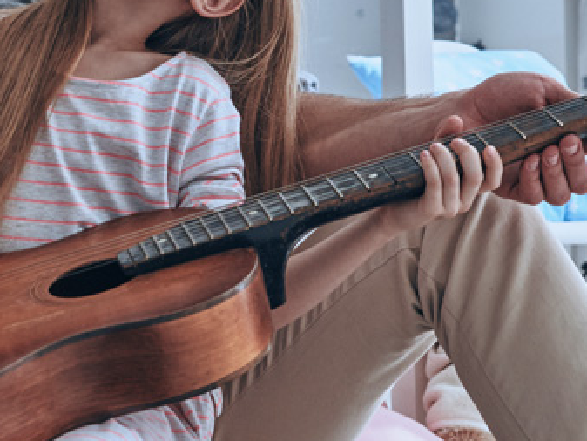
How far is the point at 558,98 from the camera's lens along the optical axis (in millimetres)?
1459

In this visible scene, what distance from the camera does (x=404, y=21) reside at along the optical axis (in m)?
2.11

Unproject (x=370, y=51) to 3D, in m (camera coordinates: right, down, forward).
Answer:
(0.15, -0.35, 3.88)

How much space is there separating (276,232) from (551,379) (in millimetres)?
261

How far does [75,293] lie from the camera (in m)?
1.33

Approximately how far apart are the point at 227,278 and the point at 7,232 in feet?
0.62

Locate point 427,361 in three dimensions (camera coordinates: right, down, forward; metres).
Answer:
(0.17, 0.19, 2.54)

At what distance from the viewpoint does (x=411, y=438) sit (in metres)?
2.09

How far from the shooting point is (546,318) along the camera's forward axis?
148cm

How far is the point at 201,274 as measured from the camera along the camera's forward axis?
132 centimetres

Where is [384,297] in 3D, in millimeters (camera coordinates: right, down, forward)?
(71, 62, 1533)

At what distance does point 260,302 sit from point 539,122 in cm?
24

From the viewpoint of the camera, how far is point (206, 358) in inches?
51.1

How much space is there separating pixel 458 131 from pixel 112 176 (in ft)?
0.86

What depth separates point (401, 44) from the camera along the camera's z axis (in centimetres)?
211

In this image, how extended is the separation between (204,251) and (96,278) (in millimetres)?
80

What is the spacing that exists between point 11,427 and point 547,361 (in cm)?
44

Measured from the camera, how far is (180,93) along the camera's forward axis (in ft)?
4.66
